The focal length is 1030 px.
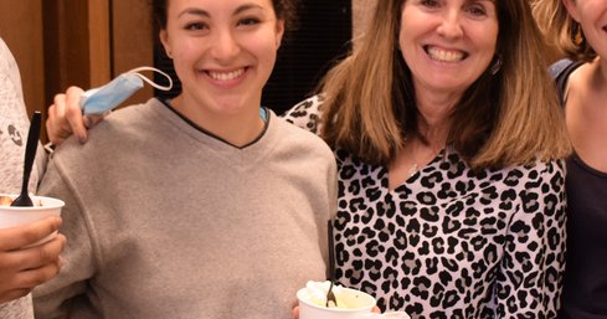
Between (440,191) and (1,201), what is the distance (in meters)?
0.81

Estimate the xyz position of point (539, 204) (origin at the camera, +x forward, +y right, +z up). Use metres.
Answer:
(1.82, 0.42, -0.08)

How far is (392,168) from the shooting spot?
192cm

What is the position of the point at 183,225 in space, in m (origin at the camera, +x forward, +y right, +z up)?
(1.63, -0.19, -0.10)

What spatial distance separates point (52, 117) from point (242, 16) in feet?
1.13

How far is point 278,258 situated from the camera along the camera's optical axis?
1667 millimetres

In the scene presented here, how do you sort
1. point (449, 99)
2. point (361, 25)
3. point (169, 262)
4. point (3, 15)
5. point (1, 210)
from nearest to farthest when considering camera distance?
point (1, 210) → point (169, 262) → point (449, 99) → point (3, 15) → point (361, 25)

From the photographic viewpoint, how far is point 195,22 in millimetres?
1659

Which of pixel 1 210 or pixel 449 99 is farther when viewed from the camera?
pixel 449 99

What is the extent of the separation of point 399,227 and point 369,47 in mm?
385

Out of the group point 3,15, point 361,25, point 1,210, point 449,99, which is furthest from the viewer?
point 361,25

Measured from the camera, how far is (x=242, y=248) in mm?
1649

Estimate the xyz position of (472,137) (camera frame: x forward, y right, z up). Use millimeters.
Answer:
(1894, 312, 41)

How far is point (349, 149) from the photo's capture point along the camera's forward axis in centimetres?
193

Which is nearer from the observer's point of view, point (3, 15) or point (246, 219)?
point (246, 219)

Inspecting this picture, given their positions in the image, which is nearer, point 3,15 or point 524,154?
point 524,154

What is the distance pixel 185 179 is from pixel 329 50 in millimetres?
1495

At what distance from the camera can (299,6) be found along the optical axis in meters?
2.95

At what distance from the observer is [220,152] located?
1684mm

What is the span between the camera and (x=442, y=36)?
6.08ft

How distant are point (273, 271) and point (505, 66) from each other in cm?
63

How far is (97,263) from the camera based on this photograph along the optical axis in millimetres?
1611

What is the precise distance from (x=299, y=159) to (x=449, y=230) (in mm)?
296
